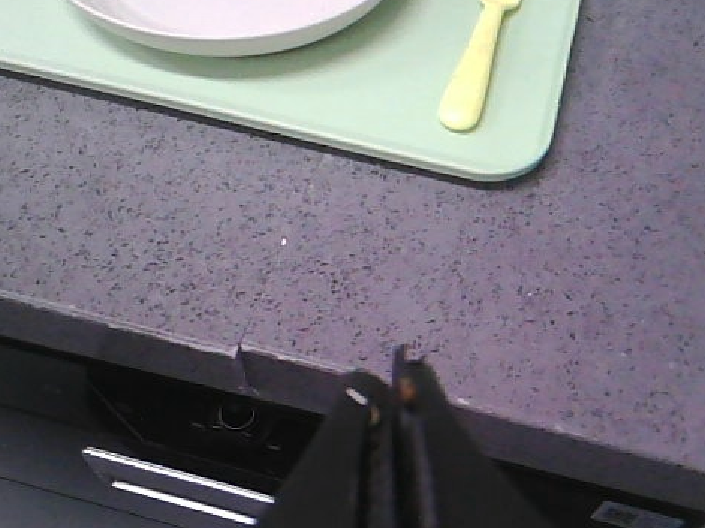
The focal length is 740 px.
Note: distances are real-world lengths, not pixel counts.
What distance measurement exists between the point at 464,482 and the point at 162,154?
327 mm

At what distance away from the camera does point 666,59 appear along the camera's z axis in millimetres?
423

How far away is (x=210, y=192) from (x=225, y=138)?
1.45 inches

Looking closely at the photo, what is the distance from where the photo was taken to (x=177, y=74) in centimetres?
40.9

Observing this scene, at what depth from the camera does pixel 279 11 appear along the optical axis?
0.438 metres

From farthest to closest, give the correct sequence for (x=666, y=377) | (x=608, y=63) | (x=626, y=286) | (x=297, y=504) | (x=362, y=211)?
(x=608, y=63) → (x=362, y=211) → (x=626, y=286) → (x=666, y=377) → (x=297, y=504)

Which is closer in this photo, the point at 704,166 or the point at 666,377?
the point at 666,377

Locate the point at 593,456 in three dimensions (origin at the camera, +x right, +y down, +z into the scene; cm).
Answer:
(9.7, 7.8, 30.1)

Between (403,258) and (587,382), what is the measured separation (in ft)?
0.318

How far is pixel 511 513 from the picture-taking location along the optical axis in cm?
7.5

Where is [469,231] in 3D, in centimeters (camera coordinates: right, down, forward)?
(5.6, -1.6, 35.1)

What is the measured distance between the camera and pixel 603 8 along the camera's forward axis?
451 mm

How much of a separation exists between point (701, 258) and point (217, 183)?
0.770 feet

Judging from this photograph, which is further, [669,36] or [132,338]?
[669,36]

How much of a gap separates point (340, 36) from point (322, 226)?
5.48 inches

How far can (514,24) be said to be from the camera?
1.436 feet

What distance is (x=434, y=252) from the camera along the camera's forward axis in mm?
345

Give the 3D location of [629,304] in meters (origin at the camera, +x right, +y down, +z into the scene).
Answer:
(0.124, 0.018, 0.328)

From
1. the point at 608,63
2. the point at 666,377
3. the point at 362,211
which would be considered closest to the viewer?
the point at 666,377

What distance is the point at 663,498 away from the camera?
1.021 feet

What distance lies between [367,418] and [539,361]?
0.756ft

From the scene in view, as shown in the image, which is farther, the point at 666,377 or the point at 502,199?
the point at 502,199

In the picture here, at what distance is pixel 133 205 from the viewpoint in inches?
14.16
